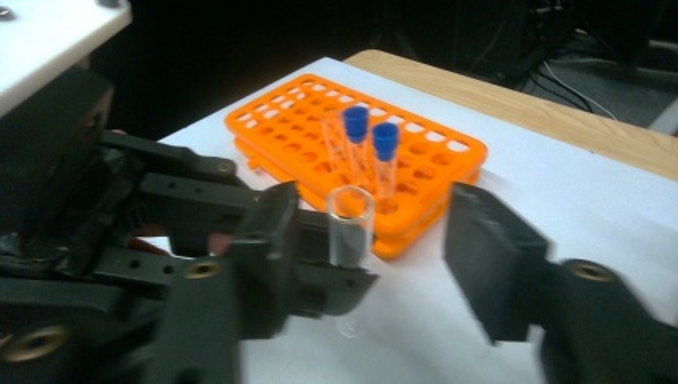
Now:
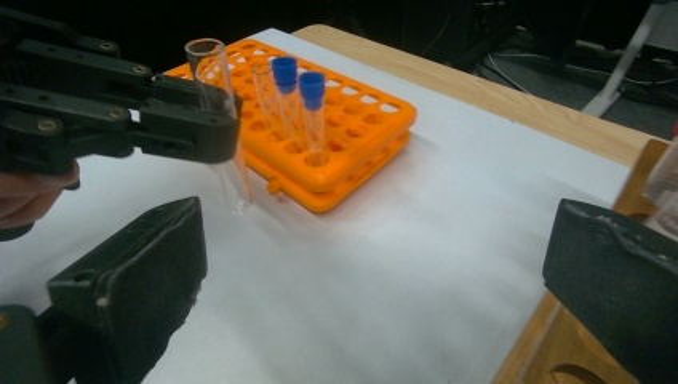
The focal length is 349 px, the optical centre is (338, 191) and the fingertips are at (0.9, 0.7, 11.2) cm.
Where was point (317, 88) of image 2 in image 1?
[391, 141]
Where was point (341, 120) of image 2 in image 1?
[408, 161]
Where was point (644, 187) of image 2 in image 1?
out of view
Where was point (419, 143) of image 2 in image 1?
[488, 179]
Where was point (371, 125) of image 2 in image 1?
[440, 166]
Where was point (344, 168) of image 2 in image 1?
[415, 215]
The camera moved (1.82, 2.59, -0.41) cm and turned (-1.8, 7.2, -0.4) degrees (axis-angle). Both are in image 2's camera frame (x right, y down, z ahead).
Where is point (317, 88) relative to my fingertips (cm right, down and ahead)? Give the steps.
Same point in image 1: (391, 141)
Lens distortion: small
With the camera's turn undone = (391, 141) rotated by (1.8, -7.2, 0.4) degrees = (347, 131)
Shift in y = 131 − 88 = 43 px
Pixels from centre = 131 − 191 = -60 px
Depth = (focal length × move down − pixels from centre × move ahead) ÷ shift = (349 × 2.59 − (-60) × (-0.41)) ÷ 43 = (903.91 − 24.6) ÷ 43 = 879.31 ÷ 43 = 20.4 cm
Right of the camera = (x − centre x) × depth ÷ focal length = (317 − 338) × 20.4 ÷ 349 = -1.2 cm
Down from the camera = (y − centre y) × depth ÷ focal length = (88 − 191) × 20.4 ÷ 349 = -6.0 cm
From the fingertips = (right, down, depth) − fingertips = (-1.2, -6.0, 20.4) − (0.9, 0.7, 11.2) = (-2.1, -6.7, 9.2) cm
Between the fingers? no
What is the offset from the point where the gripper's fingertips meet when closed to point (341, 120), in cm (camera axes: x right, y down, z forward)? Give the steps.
Same point in image 1: (408, 161)
Lens distortion: small
With the camera's turn undone = (408, 161) rotated by (1.8, -7.2, 0.4) degrees = (364, 151)
Shift in y = 151 − 120 = 31 px
Pixels from centre = 151 − 191 = -40 px
Depth = (focal length × move down − pixels from centre × move ahead) ÷ shift = (349 × 2.59 − (-40) × (-0.41)) ÷ 31 = (903.91 − 16.4) ÷ 31 = 887.51 ÷ 31 = 28.6 cm
Right of the camera = (x − centre x) × depth ÷ focal length = (341 − 338) × 28.6 ÷ 349 = 0.2 cm
Down from the camera = (y − centre y) × depth ÷ focal length = (120 − 191) × 28.6 ÷ 349 = -5.8 cm
From the fingertips = (right, down, depth) − fingertips = (0.2, -5.8, 28.6) − (0.9, 0.7, 11.2) = (-0.7, -6.5, 17.4) cm
Between the fingers? no
